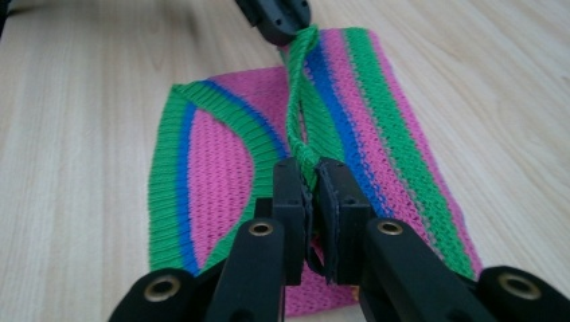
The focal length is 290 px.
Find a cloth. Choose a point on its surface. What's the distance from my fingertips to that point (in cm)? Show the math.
Where the fingertips would meet: pixel (307, 177), depth ≈ 11.2 cm
Cloth: pixel (238, 128), depth ≈ 19.2 cm
Ahead = object depth - fingertip depth = 19.2 - 11.2 = 8.0 cm
Right of the fingertips ≈ -3.9 cm
Down from the fingertips ≈ -2.8 cm
Distance = √(ahead² + right² + down²) = √(8.0² + (-3.9)² + (-2.8)²) = 9.3 cm
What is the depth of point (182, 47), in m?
0.241
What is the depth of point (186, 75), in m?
0.224
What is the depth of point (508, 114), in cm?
20.4
